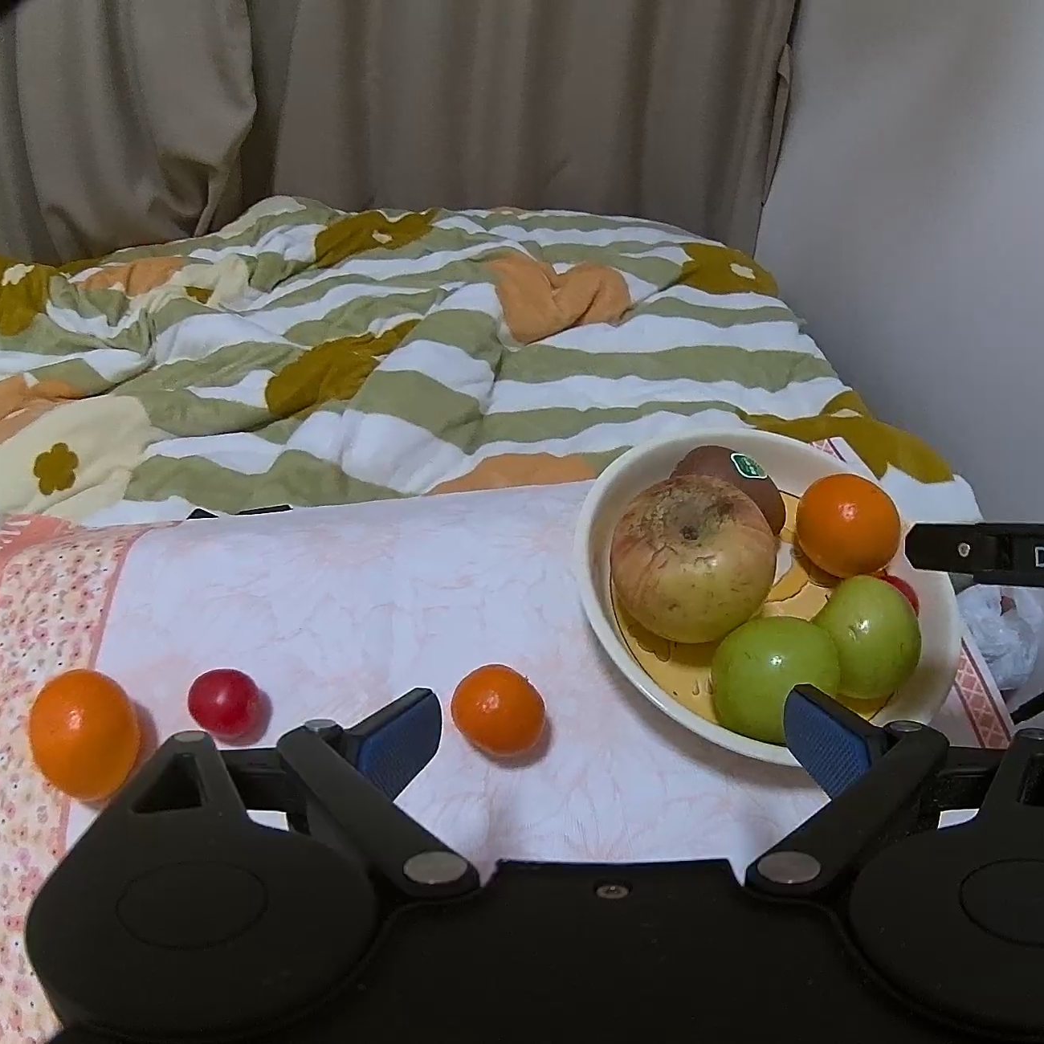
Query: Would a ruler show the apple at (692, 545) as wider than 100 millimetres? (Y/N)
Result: N
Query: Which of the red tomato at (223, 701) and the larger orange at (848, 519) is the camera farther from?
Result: the larger orange
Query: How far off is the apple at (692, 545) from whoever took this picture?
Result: ~23.6 centimetres
